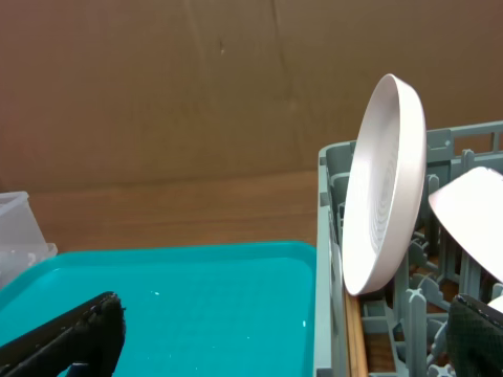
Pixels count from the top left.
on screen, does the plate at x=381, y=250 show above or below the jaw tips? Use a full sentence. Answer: The plate at x=381, y=250 appears above the jaw tips in the photo.
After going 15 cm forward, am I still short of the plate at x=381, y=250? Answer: Nope.
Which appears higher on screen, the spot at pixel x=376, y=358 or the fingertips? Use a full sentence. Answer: In the image, the fingertips appear higher than the spot at pixel x=376, y=358.
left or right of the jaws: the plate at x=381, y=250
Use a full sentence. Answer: To grasp the plate at x=381, y=250, the jaws have to slide right.
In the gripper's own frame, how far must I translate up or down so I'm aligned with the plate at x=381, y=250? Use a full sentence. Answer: For the arm to point straight at the plate at x=381, y=250, its up/down shift in the end effector's frame is 6.2 cm down.
